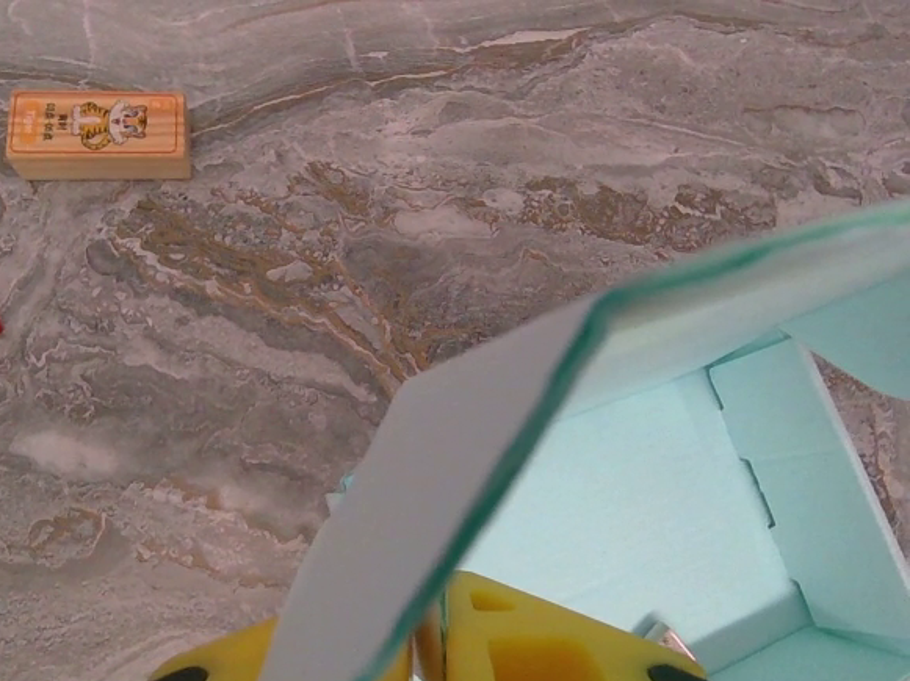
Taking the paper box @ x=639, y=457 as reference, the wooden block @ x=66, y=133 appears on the left side in the photo.
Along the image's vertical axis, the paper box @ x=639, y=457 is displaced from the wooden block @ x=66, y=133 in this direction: down.
